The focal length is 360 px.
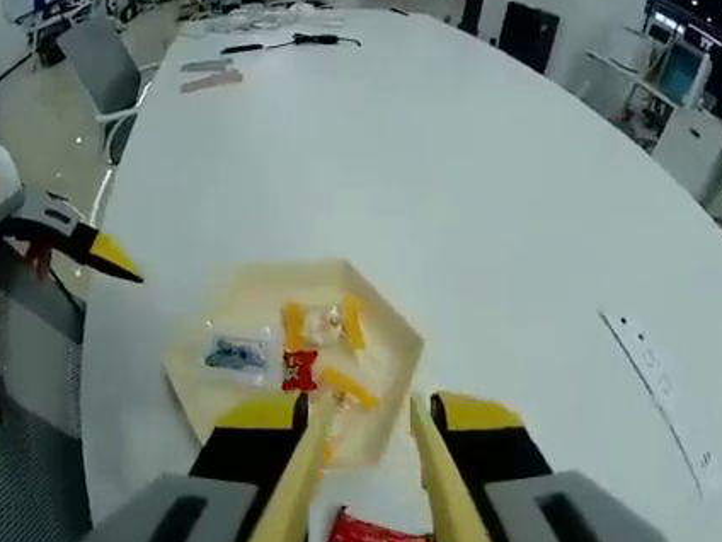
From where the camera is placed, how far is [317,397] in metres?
0.281

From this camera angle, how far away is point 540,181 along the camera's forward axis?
1.762ft

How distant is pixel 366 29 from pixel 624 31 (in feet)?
6.255

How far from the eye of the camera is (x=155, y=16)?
13.255 ft

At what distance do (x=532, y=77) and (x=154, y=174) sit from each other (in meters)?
1.093

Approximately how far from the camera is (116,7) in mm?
3712

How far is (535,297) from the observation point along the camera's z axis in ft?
1.252

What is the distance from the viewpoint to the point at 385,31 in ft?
3.551

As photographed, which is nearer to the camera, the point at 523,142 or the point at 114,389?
the point at 114,389

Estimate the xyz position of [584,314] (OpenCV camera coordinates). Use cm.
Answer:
(26.7, 5.8, 37.0)

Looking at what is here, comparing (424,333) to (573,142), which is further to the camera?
(573,142)

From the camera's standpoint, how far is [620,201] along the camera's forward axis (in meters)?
0.533

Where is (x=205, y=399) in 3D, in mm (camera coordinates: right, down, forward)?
(-132, 112, 273)

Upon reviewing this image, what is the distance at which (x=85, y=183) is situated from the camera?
5.533 ft

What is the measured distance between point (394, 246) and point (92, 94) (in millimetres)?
1237

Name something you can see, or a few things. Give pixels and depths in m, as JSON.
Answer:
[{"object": "tray", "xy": [387, 336], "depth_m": 0.321}, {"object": "counter", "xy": [481, 234], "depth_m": 0.440}]

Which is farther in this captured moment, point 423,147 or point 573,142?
point 573,142

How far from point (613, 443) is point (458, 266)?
0.887 ft
